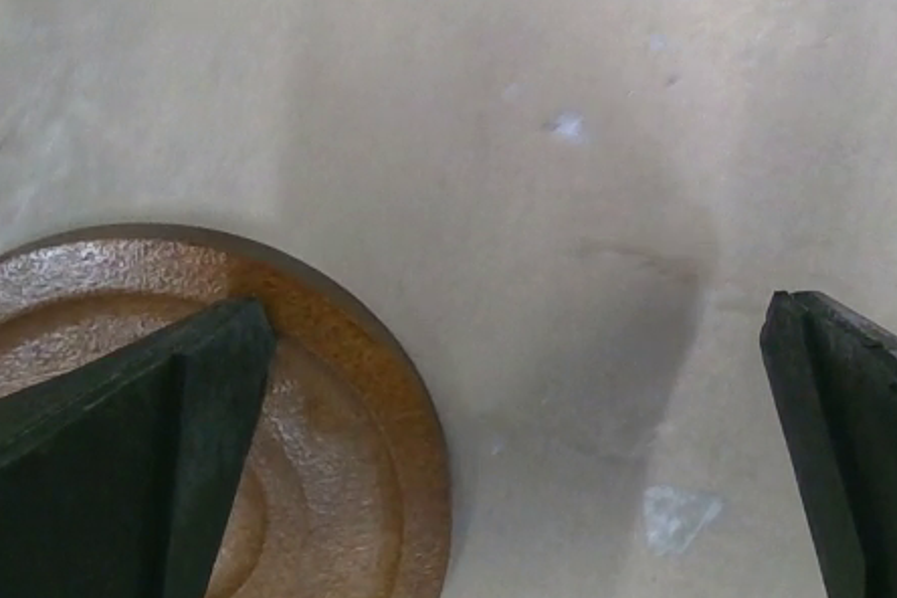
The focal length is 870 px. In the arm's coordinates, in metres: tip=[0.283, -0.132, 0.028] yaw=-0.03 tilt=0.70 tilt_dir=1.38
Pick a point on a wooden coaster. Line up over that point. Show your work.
Wooden coaster: at (330, 566)
Where the gripper would land: (512, 289)
Gap right in the image: about -0.035 m
Gap up in the image: about -0.050 m
Image right, in the arm's axes = (cos(yaw), sin(yaw)) = (cos(-0.03), sin(-0.03)) = (1.000, -0.030)
Image up, in the arm's axes = (-sin(yaw), cos(yaw)) = (0.030, 1.000)
Move = gap right * image right + gap up * image up = -0.035 * (1.000, -0.030) + (-0.050) * (0.030, 1.000) = (-0.037, -0.049) m
Goal = tip + move = (0.283, -0.132) + (-0.037, -0.049) = (0.246, -0.181) m
Length of the move = sqrt((-0.037)^2 + (-0.049)^2) = 0.061 m
Already lined up (within 0.02 m)? 0.061 >= 0.02, so no
